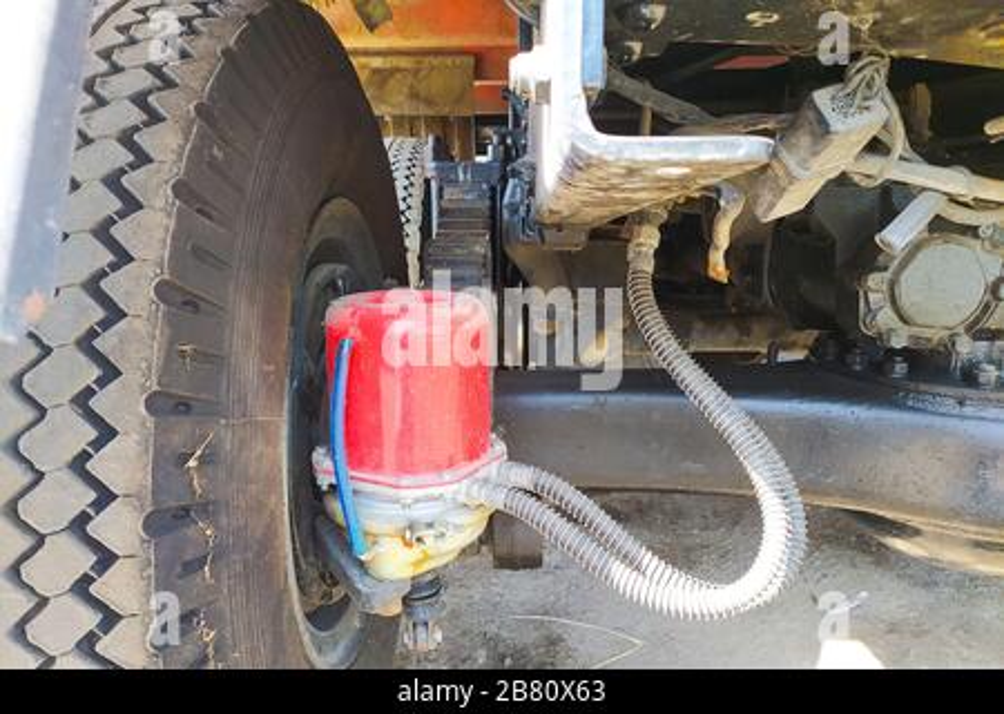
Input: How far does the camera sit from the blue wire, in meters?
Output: approx. 1.23 m
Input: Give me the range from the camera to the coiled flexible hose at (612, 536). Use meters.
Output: approx. 1.31 m
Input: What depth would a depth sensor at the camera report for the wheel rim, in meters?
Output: approx. 1.32 m
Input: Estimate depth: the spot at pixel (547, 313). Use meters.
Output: approx. 1.81 m
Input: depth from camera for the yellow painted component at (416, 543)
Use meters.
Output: approx. 1.26 m
